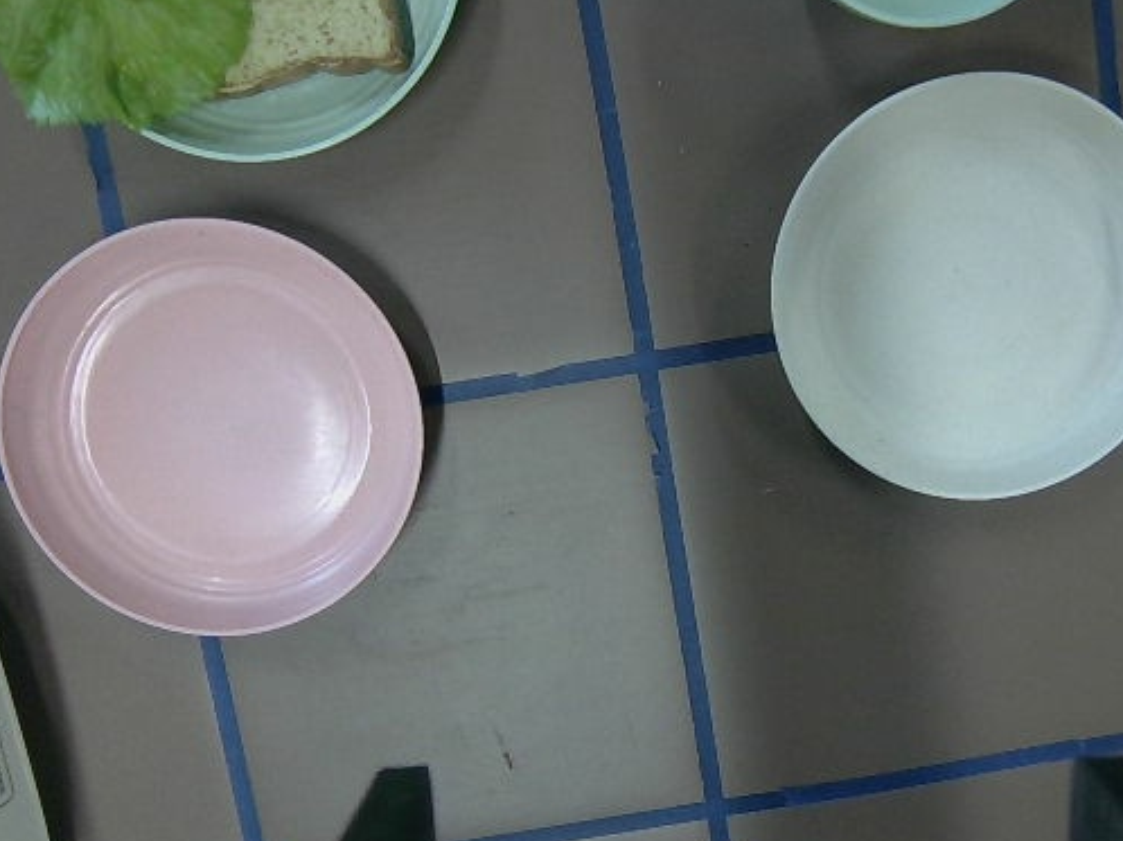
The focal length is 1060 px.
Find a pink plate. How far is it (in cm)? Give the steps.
Location: (210, 418)
Endpoints: (56, 274), (361, 579)
Size in the image = √((361 − 56)² + (579 − 274)²) = 431 px
Real size ≈ 19.8 cm
Distance = focal length × real size / size in the image = 1060 × 19.8 / 431 = 48.7 cm
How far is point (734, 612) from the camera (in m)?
0.544
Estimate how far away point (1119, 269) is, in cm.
50.5
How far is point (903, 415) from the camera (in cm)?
51.7
